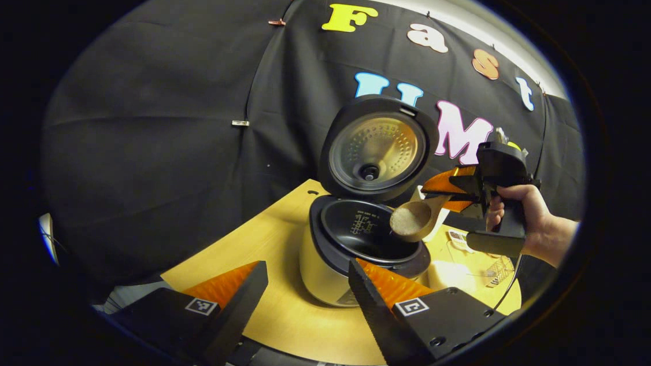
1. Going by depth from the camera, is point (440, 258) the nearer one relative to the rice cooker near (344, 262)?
No.
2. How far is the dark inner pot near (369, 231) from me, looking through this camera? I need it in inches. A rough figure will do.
17 inches.
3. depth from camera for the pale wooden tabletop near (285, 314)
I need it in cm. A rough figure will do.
24 centimeters.
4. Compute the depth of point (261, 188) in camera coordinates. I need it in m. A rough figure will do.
0.96 meters.
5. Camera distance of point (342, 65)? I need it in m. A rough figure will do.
0.72 meters.
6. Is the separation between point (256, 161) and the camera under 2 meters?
Yes.
